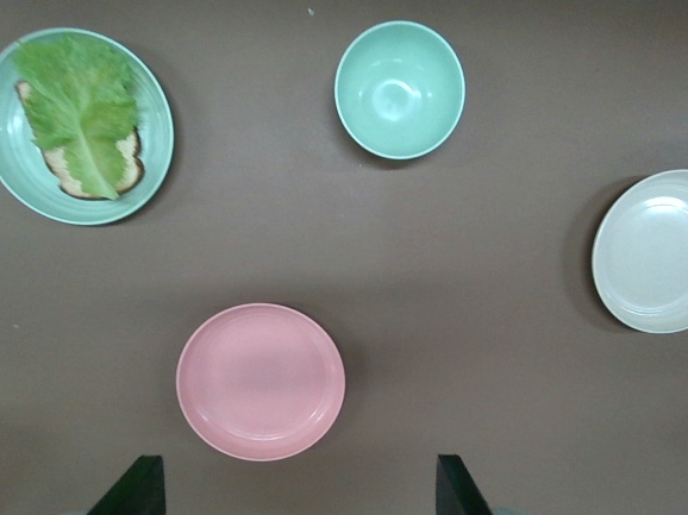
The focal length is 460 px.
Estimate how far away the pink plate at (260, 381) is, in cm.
54.2
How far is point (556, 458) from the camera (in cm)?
61.1
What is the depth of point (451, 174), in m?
0.538
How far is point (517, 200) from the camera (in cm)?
54.8
